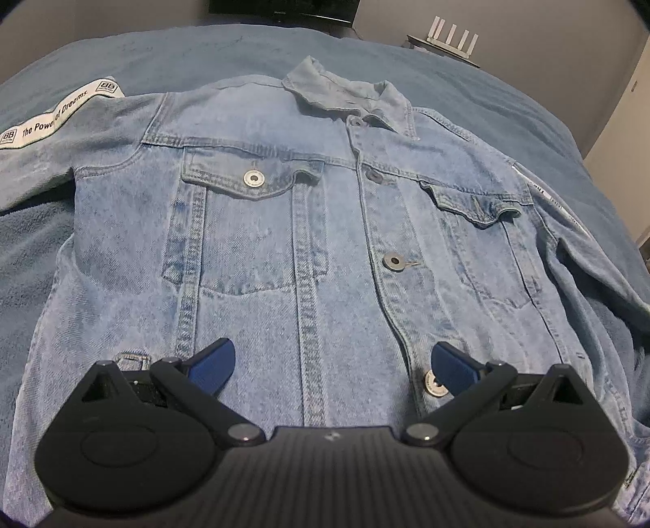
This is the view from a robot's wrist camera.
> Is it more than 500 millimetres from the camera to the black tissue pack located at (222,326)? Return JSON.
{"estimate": null}
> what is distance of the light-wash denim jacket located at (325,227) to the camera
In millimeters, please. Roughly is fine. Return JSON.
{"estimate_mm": 241}
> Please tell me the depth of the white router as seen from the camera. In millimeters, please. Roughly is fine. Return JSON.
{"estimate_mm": 1221}
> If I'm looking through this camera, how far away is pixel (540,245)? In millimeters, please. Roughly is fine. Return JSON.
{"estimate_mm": 311}
